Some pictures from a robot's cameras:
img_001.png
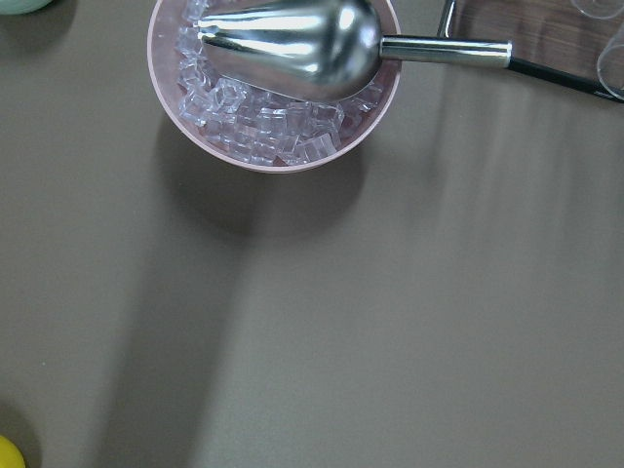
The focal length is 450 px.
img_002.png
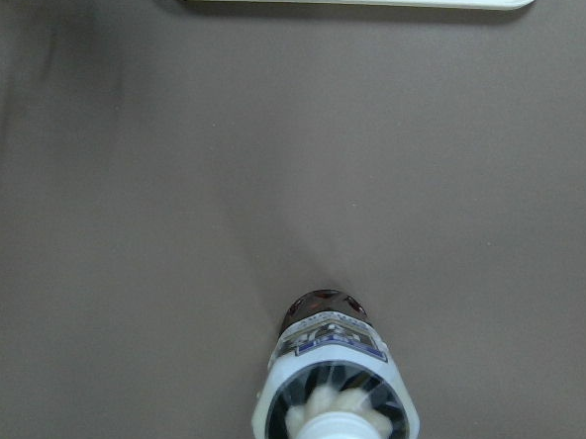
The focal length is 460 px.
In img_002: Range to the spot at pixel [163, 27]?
Maybe 36.0cm.
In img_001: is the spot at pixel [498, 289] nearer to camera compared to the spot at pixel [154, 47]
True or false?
false
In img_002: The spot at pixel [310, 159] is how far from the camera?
35.1cm or so.
